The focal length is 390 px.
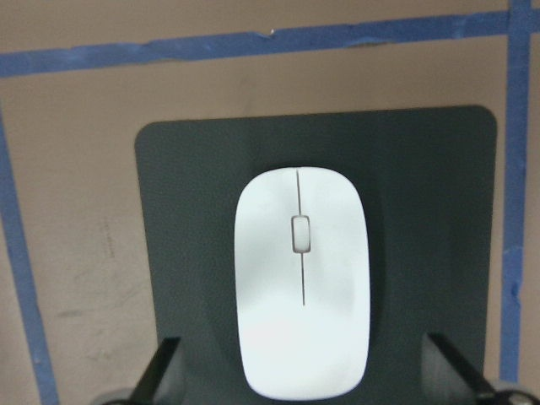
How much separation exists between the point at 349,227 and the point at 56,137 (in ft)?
0.450

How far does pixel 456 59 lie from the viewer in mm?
171

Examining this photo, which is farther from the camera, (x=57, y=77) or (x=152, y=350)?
(x=152, y=350)

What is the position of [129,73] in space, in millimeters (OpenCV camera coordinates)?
(-63, -57, 173)

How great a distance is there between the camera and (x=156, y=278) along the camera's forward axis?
19.1 cm

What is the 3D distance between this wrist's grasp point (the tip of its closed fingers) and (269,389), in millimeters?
42

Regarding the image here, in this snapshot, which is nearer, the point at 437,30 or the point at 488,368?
the point at 437,30

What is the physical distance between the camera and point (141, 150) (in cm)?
17.9

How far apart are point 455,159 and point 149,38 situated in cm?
14.6

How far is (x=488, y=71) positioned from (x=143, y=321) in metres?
0.199

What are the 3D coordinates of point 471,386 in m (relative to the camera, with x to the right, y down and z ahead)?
(0.056, 0.052, 0.110)

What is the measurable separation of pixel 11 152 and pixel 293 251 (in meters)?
0.137

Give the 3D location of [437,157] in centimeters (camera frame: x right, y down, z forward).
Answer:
(7.5, -2.1, 17.9)

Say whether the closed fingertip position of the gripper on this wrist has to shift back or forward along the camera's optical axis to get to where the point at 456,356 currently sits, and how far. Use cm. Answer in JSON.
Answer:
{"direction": "back", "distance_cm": 3.5}

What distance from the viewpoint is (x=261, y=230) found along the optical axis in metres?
0.167

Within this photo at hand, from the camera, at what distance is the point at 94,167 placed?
7.11 inches

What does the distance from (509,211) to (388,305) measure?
7.2 centimetres

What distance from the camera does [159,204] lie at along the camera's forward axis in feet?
0.603

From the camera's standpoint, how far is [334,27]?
0.168 m

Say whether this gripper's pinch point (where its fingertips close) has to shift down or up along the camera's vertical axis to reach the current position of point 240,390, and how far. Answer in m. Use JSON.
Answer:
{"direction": "down", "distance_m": 0.039}

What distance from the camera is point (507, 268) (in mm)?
189

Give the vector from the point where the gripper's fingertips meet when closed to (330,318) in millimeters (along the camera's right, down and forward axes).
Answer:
(14, -6, 13)

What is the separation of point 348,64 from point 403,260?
0.310ft

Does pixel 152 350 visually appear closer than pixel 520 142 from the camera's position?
No

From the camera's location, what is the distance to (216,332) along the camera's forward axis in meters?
0.197
